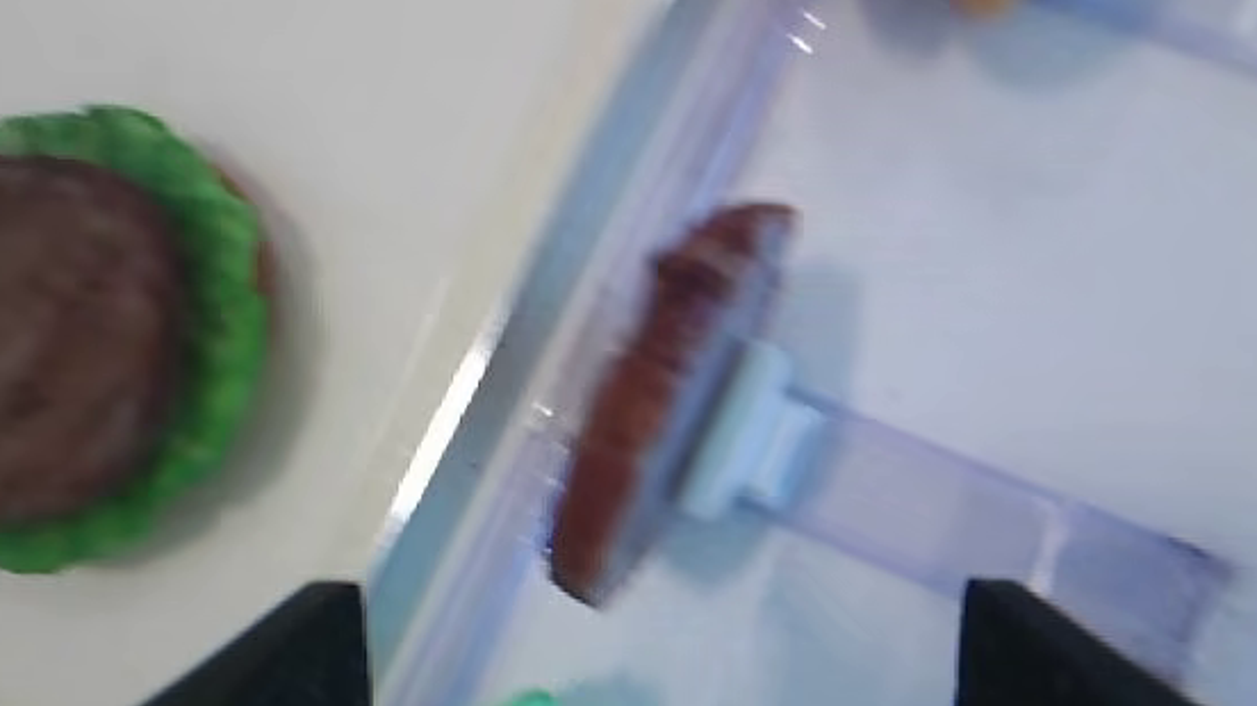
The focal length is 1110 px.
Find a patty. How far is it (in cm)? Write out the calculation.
Pixel: (58, 294)
Opposite edges: (59, 160), (59, 518)
Apparent size = 518 - 160 = 358 px
Actual size ≈ 8.8 cm
Distance = focal length × actual size / apparent size = 1110 × 8.8 / 358 = 27.3 cm
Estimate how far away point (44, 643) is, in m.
0.292
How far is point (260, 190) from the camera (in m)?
0.297
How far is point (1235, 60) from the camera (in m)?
0.268
